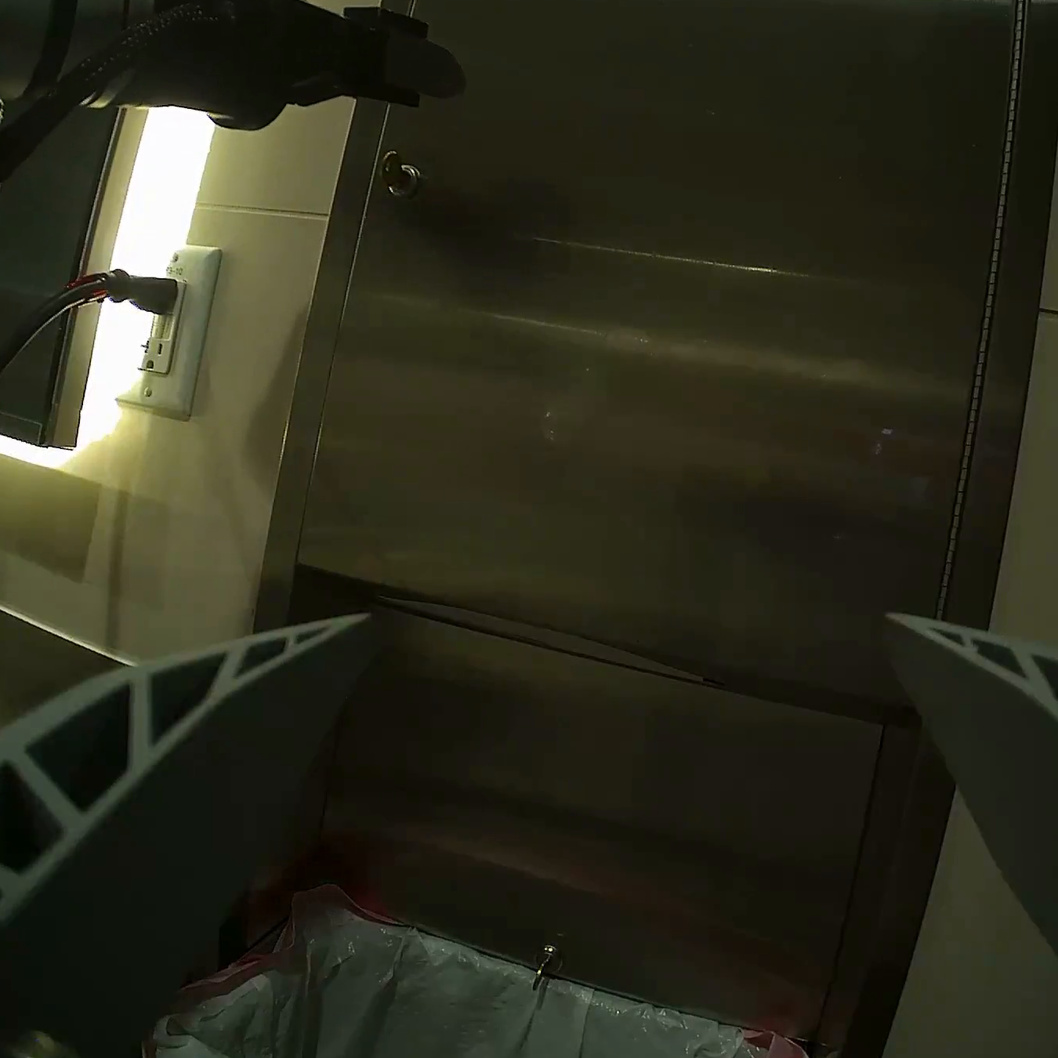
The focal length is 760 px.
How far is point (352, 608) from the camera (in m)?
0.470
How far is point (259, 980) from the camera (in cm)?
44.4
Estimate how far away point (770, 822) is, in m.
0.435
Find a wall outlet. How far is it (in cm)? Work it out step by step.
Pixel: (168, 370)
Opposite edges: (153, 410), (195, 246)
Span in the image = √((195 − 153)² + (410 − 246)²) = 169 px
Physical span ≈ 11.9 cm
Depth = focal length × physical span / span in the image = 760 × 11.9 / 169 = 53.5 cm
